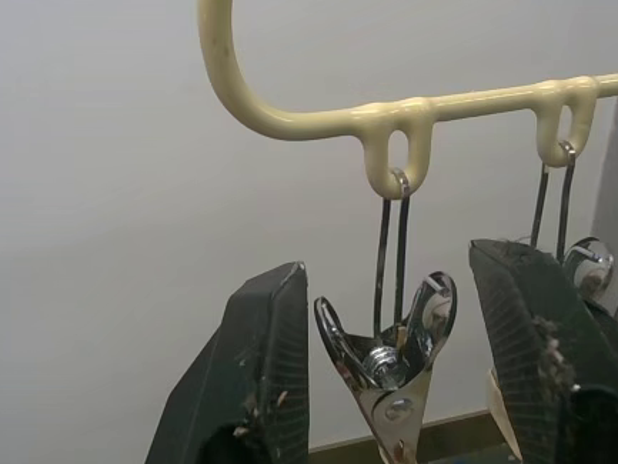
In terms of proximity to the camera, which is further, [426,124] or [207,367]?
[426,124]

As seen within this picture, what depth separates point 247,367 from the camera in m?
0.072

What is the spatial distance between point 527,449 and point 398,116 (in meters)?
0.082

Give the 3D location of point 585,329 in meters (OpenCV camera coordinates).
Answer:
(0.035, 0.012, 0.068)

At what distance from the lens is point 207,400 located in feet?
0.226

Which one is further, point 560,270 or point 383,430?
point 383,430

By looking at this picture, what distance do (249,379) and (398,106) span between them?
0.085 meters

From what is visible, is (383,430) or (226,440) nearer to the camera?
(226,440)

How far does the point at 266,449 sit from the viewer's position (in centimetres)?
6.6

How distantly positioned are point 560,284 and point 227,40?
0.224 ft

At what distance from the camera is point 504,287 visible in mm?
85

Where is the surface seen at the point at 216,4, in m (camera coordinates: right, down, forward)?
(-0.015, -0.037, 0.095)

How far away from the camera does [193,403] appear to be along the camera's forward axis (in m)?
0.070

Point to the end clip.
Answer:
[391,370]

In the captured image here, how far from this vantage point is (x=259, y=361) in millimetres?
73

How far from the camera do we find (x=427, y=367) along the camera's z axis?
138mm

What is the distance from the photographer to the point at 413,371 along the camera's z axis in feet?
0.460
